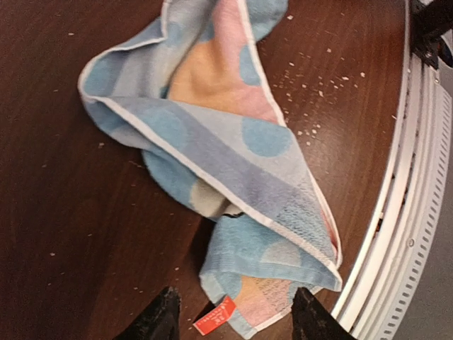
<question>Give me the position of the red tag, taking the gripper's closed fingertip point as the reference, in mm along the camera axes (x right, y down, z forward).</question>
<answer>(-11, 72, 99)</answer>
